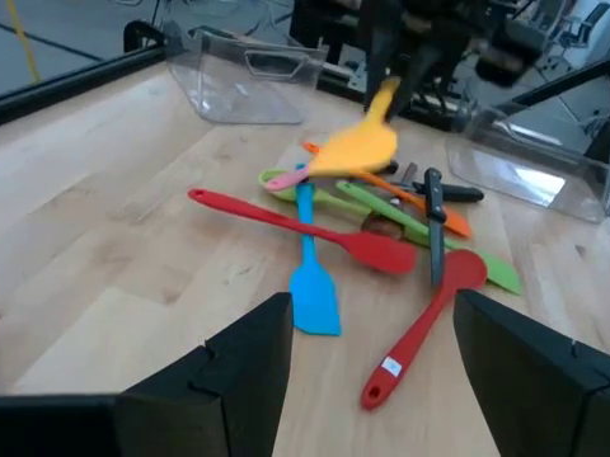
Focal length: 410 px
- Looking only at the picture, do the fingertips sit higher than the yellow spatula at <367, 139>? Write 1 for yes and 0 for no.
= 0
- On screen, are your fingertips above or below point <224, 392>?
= above
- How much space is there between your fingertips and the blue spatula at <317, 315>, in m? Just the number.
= 0.205
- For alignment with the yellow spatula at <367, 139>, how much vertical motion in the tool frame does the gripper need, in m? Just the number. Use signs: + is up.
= 0.020
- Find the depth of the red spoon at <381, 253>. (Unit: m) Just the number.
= 0.364
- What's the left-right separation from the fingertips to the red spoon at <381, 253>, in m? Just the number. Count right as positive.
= 0.032
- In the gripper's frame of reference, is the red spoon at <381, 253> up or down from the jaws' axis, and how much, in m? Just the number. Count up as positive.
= -0.086
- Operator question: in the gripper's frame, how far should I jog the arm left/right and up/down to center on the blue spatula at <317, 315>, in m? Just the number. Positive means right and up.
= -0.022, -0.108
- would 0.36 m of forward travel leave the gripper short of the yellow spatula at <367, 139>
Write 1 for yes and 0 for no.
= 0
